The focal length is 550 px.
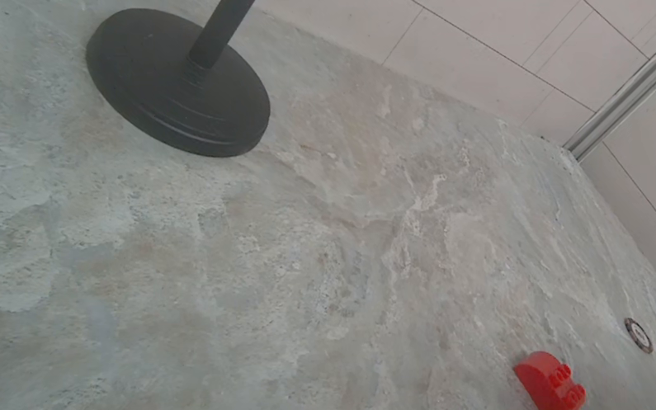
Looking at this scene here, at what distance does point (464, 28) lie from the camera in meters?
0.606

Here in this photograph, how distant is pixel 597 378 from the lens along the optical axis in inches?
16.99

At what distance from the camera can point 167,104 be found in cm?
32.6

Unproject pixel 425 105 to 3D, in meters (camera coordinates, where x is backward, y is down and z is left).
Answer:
(-0.580, -0.100, -0.106)

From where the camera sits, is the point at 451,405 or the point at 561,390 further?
the point at 561,390

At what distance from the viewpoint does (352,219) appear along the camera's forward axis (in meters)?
0.381

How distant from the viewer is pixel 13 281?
0.790 ft

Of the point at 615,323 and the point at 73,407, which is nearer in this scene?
the point at 73,407

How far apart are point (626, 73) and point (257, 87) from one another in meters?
0.632

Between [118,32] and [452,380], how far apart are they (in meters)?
0.272

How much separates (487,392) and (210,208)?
0.196 metres

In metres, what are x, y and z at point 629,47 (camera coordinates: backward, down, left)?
(-0.714, -0.211, -0.437)

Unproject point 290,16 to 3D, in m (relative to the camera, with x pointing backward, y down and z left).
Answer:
(-0.539, -0.171, 0.033)

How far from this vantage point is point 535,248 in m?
0.519

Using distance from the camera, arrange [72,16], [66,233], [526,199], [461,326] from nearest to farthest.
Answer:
[66,233] < [72,16] < [461,326] < [526,199]

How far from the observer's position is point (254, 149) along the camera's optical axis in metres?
0.368

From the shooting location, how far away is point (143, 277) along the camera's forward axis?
0.272 m

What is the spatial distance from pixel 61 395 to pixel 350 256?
0.171m

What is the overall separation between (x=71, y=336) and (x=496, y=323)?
271mm

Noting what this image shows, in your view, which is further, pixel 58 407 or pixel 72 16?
pixel 72 16

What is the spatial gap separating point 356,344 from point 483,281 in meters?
0.152

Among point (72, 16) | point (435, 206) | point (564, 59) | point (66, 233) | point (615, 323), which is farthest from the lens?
point (564, 59)

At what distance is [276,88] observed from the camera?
1.391ft
